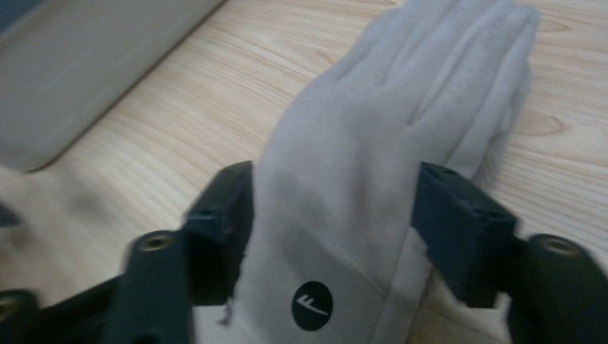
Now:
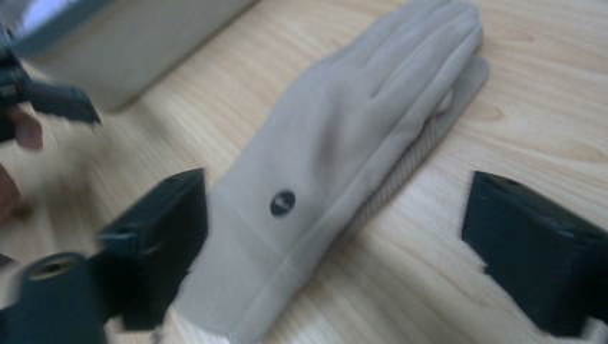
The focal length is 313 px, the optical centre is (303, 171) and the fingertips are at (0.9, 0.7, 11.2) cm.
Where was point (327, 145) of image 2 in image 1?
[358, 201]
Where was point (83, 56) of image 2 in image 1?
out of view
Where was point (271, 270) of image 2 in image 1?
out of view
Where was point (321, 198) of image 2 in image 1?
[370, 285]
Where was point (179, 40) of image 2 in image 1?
[120, 69]
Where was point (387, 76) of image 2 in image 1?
[424, 92]
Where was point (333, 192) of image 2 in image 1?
[382, 273]
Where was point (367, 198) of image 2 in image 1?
[429, 272]
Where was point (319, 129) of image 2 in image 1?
[342, 180]
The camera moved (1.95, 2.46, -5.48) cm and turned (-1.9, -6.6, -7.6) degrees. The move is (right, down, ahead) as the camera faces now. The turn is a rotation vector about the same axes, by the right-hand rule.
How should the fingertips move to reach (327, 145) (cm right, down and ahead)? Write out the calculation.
Same point in image 1: (358, 201)
Lens distortion: small
Corrected for the turn = (358, 201) rotated by (1.9, 6.6, 7.6) degrees = (392, 201)
Disparity in x = 392 − 327 = 65 px
Pixels from centre = 392 − 303 = 89 px
Depth = (focal length × move right − pixels from centre × move ahead) ÷ disparity = (313 × 1.95 − 89 × (-5.48)) ÷ 65 = (610.35 − (-487.72)) ÷ 65 = 1098.07 ÷ 65 = 16.9 cm
Right of the camera = (x − centre x) × depth ÷ focal length = (327 − 303) × 16.9 ÷ 313 = 1.3 cm
Down from the camera = (y − centre y) × depth ÷ focal length = (145 − 171) × 16.9 ÷ 313 = -1.4 cm
From the fingertips = (right, down, depth) − fingertips = (1.3, -1.4, 16.9) − (0.9, 0.7, 11.2) = (0.4, -2.1, 5.7) cm
Would the fingertips close on that exact spot? no
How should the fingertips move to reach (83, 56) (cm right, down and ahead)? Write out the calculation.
Same point in image 1: out of view, so can't triangulate
Estimated depth ≈ 24.6 cm
Right of the camera ≈ -17.5 cm
Down from the camera ≈ -9.2 cm
From the fingertips = (right, down, depth) − fingertips = (-17.5, -9.2, 24.6) − (0.9, 0.7, 11.2) = (-18.4, -9.9, 13.4) cm
Would the fingertips close on that exact spot? no
